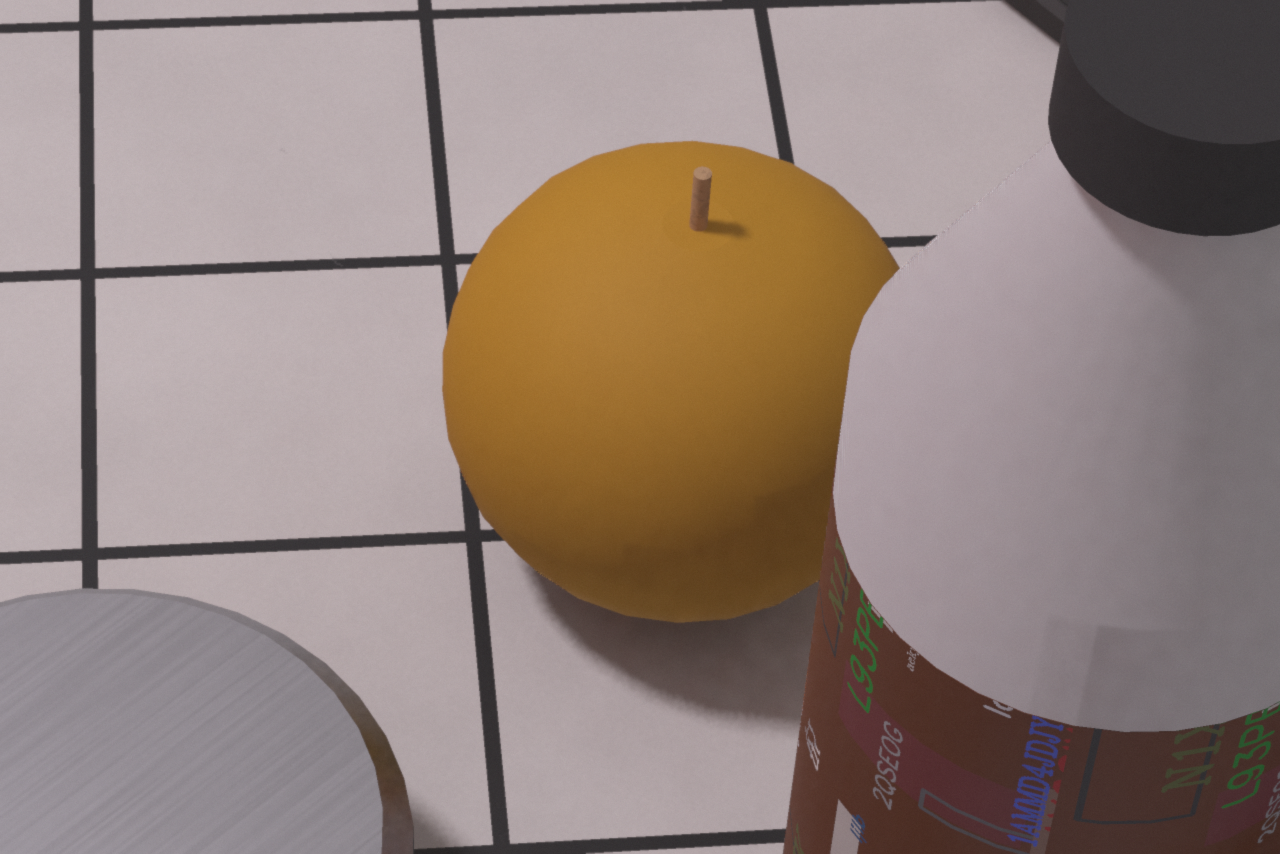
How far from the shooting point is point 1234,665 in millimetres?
408

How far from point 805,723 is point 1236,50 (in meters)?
0.12

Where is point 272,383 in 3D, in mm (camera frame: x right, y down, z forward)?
(-57, -7, 587)

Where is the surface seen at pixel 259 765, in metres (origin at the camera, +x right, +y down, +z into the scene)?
(-0.050, 0.044, 0.497)

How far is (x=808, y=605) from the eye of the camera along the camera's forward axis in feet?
1.85

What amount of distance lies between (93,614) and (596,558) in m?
0.07

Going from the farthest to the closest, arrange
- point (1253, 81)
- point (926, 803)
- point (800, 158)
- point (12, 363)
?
point (800, 158) > point (12, 363) > point (926, 803) > point (1253, 81)

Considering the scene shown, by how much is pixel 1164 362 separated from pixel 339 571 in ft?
0.66

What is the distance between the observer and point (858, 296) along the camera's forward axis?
0.53 metres

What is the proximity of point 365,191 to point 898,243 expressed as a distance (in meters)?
0.09

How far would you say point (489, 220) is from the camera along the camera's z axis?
2.008ft

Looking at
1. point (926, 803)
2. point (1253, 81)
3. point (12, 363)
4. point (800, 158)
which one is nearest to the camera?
point (1253, 81)

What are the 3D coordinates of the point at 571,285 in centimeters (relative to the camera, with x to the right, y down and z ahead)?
(-0.9, -1.9, 52.1)

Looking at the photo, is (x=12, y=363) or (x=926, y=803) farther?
(x=12, y=363)

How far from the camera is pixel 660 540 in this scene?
52.2 cm

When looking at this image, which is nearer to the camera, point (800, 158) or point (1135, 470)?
point (1135, 470)

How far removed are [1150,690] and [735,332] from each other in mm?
122

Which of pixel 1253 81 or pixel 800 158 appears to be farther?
pixel 800 158

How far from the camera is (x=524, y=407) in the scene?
52.2cm

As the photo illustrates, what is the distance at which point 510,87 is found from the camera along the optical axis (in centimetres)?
63.2

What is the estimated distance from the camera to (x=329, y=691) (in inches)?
19.90

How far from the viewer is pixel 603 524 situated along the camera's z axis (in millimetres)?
522

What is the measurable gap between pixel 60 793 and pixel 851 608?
12.0cm
